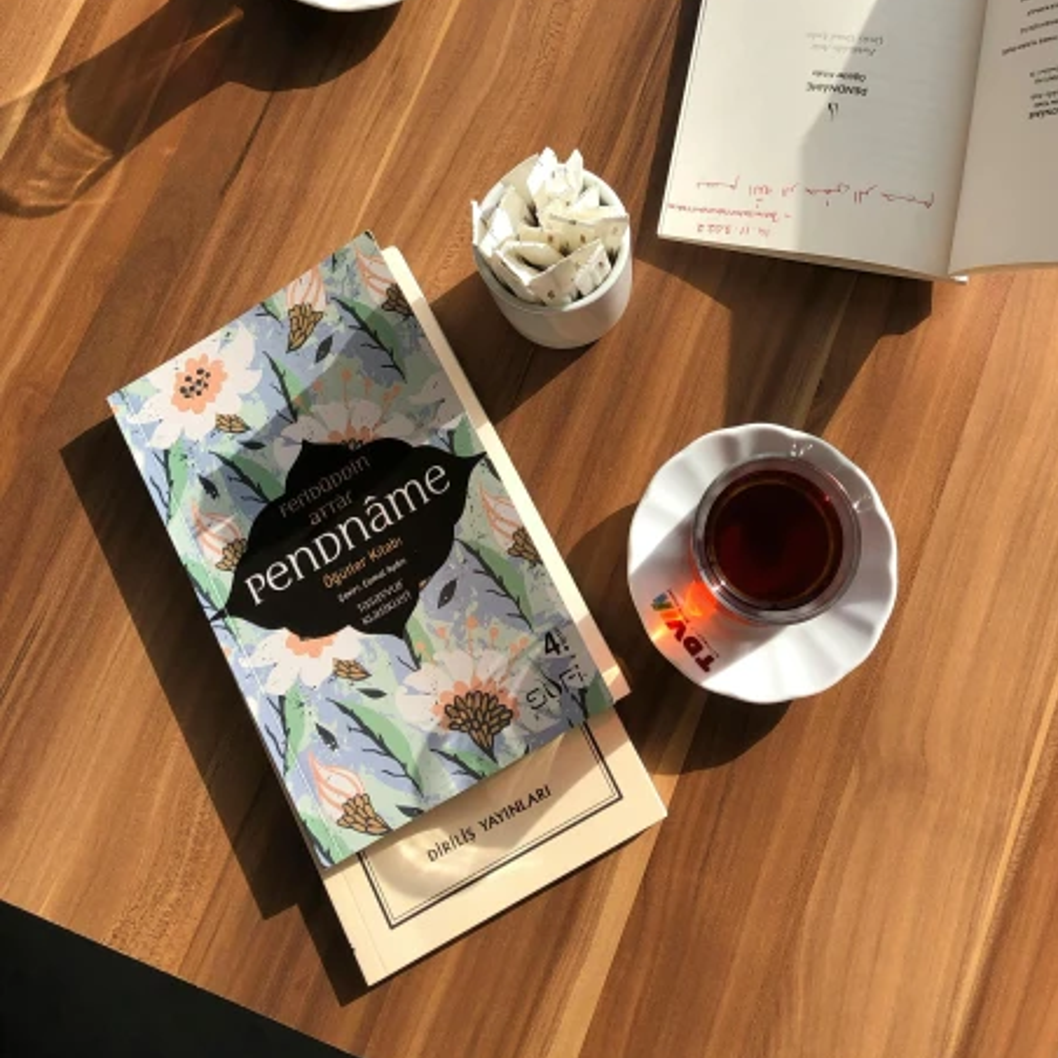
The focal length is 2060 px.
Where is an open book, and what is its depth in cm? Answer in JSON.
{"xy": [972, 26], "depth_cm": 83.2}
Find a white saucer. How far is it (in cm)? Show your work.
Location: (719, 630)
Edges: (656, 476), (848, 672)
Apparent span = √((848 − 656)² + (672 − 476)²) = 274 px
Physical span ≈ 10.2 cm
Depth = focal length × physical span / apparent span = 2060 × 10.2 / 274 = 76.7 cm
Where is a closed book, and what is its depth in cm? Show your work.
Location: (359, 555)
Edges: (256, 307), (462, 794)
Apparent span = √((462 − 256)² + (794 − 307)²) = 529 px
Physical span ≈ 20.2 cm
Depth = focal length × physical span / apparent span = 2060 × 20.2 / 529 = 78.7 cm
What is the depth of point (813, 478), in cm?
76.6
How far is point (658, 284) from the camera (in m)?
0.82
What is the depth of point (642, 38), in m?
0.85
